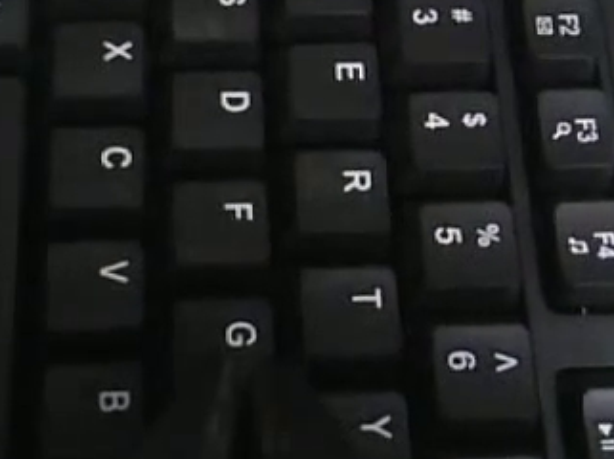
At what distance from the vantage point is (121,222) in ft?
0.472

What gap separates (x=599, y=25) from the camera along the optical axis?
0.163 m

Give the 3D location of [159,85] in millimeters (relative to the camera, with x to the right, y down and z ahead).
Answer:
(-24, -24, 152)

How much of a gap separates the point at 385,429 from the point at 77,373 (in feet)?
0.148

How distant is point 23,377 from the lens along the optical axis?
0.136 m

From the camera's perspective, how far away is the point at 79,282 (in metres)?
0.139

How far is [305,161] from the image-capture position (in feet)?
0.487

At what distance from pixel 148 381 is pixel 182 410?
0.128 ft

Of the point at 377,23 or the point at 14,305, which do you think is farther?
the point at 377,23

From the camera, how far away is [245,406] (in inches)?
4.03

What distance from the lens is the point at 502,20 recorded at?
162 mm

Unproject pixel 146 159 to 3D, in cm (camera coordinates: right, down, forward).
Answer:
(-2.5, -1.1, 14.8)

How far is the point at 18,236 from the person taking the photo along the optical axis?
141 millimetres

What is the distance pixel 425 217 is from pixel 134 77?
2.02 inches

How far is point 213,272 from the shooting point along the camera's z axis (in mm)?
142

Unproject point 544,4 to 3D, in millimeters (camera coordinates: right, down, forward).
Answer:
(39, -37, 160)

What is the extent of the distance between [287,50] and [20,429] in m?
0.072

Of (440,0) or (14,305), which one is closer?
(14,305)

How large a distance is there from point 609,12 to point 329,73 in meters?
0.049

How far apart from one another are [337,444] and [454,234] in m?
0.061
